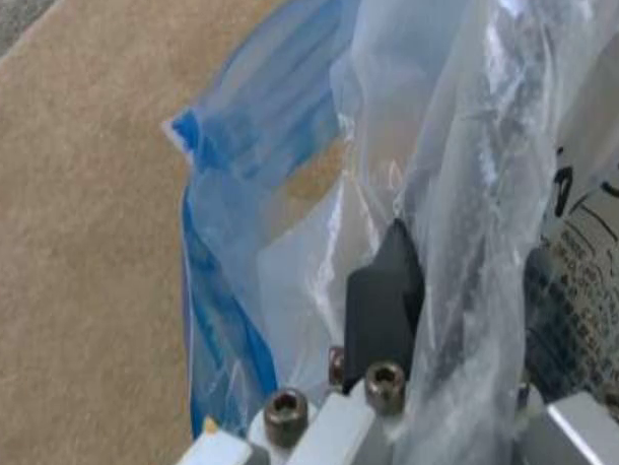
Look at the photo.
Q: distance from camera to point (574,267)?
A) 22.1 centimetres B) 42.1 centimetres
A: A) 22.1 centimetres
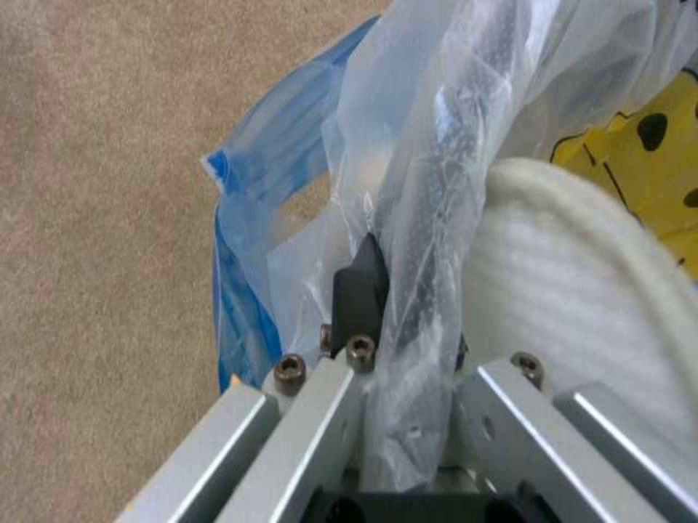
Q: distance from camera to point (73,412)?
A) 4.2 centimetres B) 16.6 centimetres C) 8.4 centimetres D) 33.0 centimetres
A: D) 33.0 centimetres
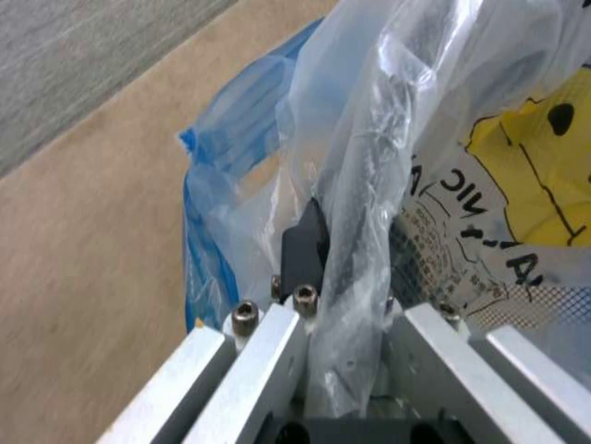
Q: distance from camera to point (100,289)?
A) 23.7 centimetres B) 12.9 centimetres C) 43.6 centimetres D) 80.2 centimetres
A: C) 43.6 centimetres
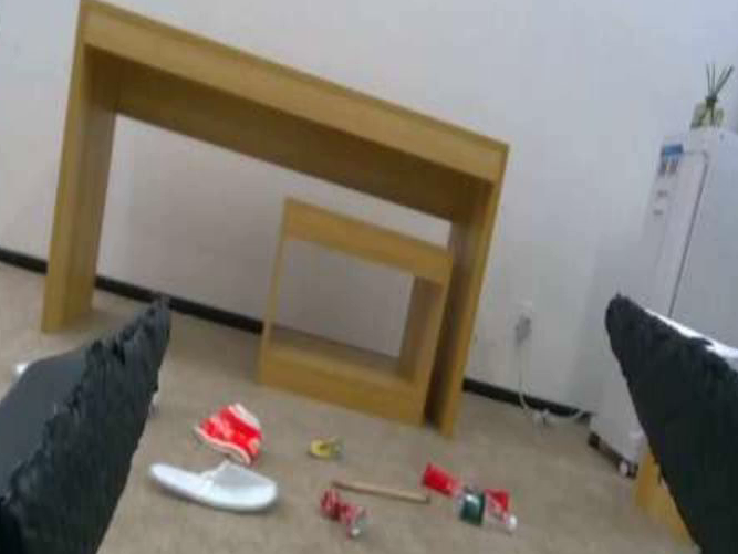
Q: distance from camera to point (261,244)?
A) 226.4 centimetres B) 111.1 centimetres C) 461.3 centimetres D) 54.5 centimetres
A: A) 226.4 centimetres
